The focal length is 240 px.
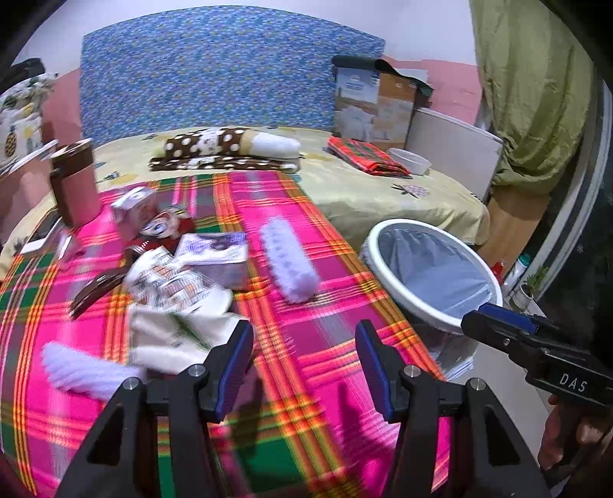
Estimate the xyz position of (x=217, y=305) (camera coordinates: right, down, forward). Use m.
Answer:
(-0.065, 0.031, 0.169)

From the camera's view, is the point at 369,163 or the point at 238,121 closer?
the point at 369,163

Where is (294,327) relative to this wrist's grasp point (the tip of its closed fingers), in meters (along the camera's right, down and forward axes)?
(-0.007, 0.020, 0.074)

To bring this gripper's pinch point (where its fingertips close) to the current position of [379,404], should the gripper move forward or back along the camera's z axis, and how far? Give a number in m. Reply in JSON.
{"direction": "back", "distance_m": 0.059}

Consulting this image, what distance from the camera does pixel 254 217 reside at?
33.0cm

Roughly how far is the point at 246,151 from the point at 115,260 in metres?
0.568

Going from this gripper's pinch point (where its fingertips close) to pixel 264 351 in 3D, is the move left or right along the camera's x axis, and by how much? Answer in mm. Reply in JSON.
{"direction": "left", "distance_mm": 31}

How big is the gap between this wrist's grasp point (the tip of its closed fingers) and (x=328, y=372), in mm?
70

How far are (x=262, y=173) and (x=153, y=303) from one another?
1.256ft

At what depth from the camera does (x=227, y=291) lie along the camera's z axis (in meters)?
0.191

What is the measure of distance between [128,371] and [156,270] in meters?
0.078

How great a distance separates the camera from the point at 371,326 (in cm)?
10.8

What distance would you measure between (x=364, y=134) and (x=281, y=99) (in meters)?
0.543

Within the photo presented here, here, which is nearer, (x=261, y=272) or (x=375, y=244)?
(x=261, y=272)

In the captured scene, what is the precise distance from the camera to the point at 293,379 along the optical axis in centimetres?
16.6

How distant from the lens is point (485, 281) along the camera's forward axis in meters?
0.319

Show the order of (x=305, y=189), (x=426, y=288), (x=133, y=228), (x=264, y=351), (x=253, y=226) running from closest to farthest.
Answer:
(x=264, y=351) → (x=133, y=228) → (x=253, y=226) → (x=426, y=288) → (x=305, y=189)

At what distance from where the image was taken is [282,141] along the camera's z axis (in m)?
0.668

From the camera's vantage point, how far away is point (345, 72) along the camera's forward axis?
3.368 feet

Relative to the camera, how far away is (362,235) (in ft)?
2.191

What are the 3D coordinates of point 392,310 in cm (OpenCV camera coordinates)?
(9.4, 4.8, 23.6)

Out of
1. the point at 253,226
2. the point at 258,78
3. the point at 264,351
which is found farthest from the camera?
the point at 258,78

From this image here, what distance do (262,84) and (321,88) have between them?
0.376 metres

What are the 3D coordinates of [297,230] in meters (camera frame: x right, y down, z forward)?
(-0.007, -0.047, 0.323)

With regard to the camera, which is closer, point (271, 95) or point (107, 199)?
point (107, 199)

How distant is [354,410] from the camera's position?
150 mm

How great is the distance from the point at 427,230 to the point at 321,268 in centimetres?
25.9
